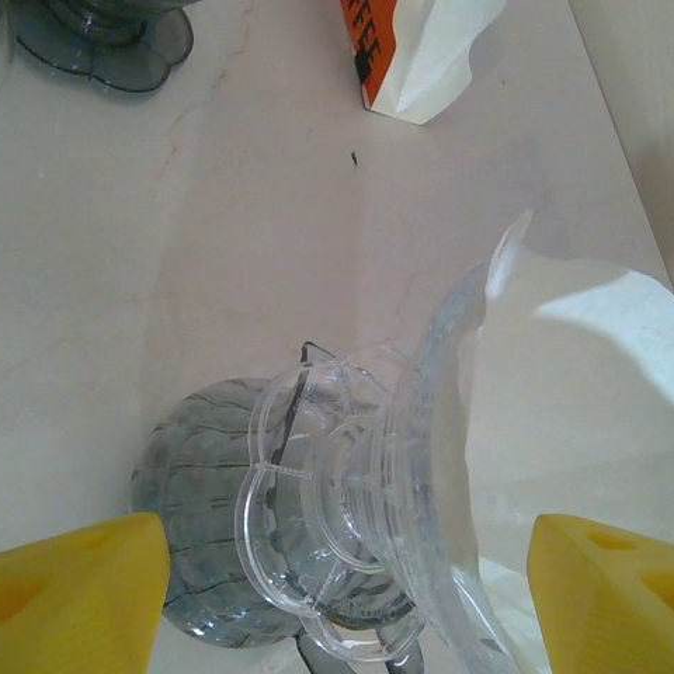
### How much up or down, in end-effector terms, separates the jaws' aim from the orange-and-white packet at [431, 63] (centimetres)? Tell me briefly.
Just 8 cm up.

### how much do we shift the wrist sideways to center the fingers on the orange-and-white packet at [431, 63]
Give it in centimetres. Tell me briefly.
About 6 cm right, I think.

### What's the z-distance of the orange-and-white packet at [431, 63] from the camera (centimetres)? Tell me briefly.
Depth: 36 cm.

